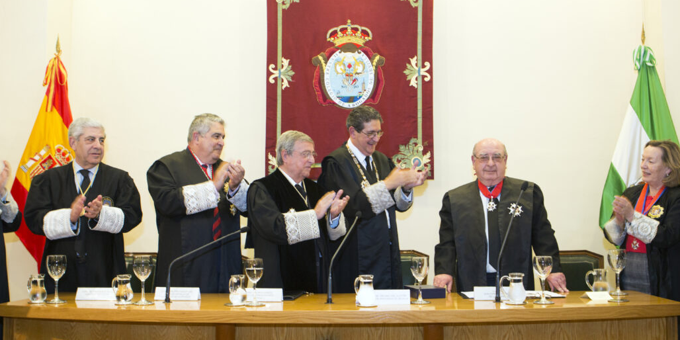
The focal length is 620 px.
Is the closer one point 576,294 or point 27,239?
point 576,294

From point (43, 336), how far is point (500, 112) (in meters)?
3.95

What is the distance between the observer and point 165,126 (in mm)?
5544

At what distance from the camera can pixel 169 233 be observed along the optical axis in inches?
142

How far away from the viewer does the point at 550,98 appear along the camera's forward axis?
5.35m

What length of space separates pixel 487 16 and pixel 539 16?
44cm

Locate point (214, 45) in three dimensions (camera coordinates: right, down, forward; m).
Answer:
(-1.12, -1.11, 5.58)

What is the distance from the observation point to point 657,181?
378cm

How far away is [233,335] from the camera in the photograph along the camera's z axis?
8.67ft

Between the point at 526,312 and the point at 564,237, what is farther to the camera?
the point at 564,237

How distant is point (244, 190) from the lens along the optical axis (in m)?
3.65

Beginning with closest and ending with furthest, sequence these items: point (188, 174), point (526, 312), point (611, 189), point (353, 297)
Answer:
point (526, 312) < point (353, 297) < point (188, 174) < point (611, 189)

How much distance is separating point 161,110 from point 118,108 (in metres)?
0.39

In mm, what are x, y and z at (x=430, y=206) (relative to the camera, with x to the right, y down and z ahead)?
(783, 311, 5339)

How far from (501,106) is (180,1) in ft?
9.85

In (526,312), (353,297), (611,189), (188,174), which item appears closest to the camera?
(526,312)

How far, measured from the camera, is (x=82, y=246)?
3620mm

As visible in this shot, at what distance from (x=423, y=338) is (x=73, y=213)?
2055mm

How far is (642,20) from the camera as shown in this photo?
5325 millimetres

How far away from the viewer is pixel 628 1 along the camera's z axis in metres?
5.37

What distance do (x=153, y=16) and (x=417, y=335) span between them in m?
4.17

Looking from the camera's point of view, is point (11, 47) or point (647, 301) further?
point (11, 47)

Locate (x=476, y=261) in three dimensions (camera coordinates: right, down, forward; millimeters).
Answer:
(778, 522, 3523)
